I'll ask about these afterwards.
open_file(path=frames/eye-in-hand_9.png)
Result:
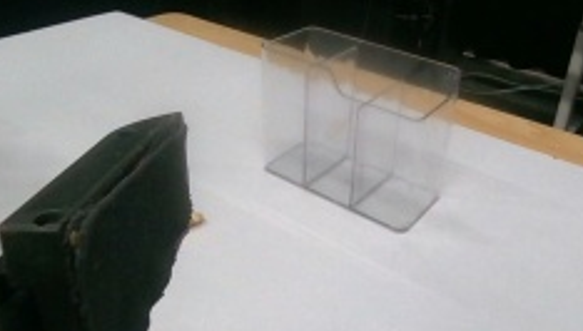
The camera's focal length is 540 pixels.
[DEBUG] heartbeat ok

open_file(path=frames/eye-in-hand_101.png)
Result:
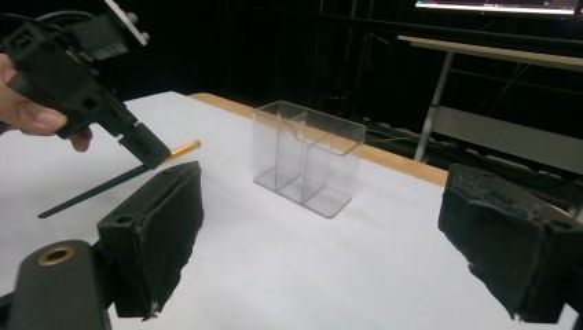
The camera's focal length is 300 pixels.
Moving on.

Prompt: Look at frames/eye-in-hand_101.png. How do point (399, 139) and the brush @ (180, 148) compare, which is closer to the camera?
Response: brush @ (180, 148)

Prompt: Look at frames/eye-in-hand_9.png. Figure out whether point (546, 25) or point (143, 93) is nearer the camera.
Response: point (143, 93)

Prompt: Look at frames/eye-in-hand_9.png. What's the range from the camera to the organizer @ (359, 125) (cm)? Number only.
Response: 33.9

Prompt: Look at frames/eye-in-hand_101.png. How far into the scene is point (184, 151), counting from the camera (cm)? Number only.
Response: 29.2

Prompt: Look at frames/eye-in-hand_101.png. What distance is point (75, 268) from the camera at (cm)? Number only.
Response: 5.5

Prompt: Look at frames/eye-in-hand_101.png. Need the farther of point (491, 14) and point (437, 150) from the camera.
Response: point (437, 150)

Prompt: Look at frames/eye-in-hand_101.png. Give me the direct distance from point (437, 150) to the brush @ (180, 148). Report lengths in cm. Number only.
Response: 197.6

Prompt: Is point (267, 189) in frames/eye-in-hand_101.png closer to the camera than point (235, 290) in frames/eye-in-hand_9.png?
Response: No

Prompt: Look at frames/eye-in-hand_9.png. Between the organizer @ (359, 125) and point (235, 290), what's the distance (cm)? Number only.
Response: 12.3

